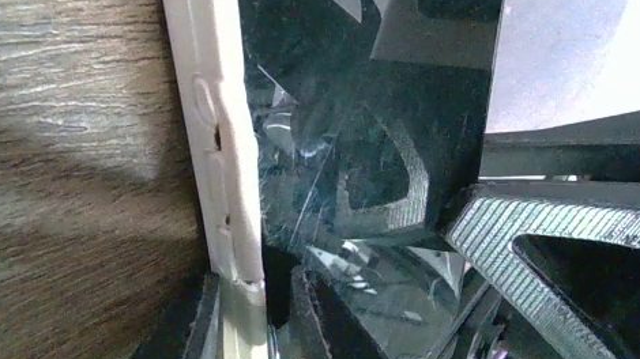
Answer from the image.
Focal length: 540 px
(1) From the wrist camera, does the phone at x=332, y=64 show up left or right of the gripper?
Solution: Easy: right.
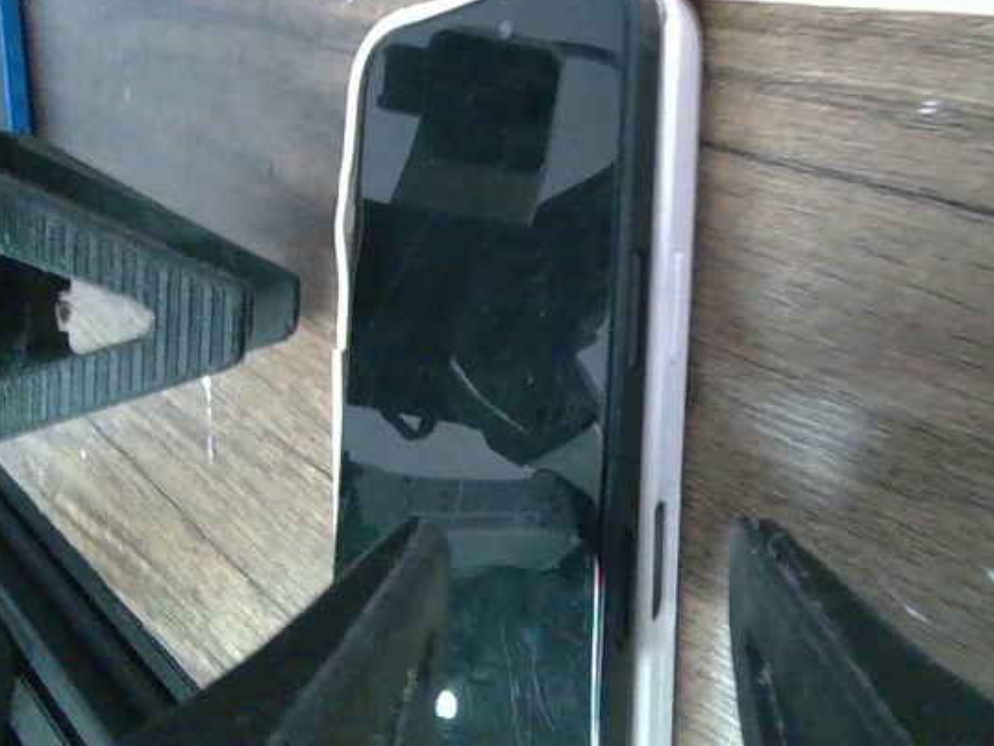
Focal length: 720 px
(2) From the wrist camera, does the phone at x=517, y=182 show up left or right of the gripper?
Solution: Easy: left.
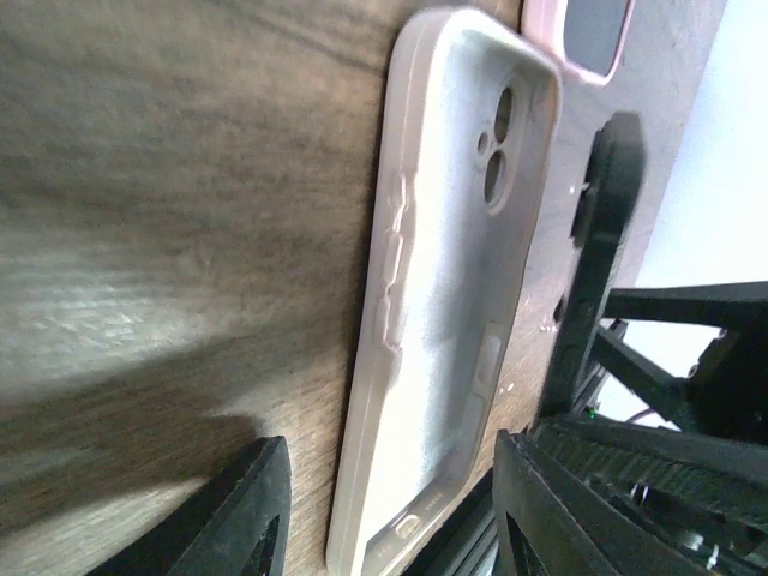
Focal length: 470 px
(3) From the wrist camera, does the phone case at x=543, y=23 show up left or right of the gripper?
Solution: Easy: right.
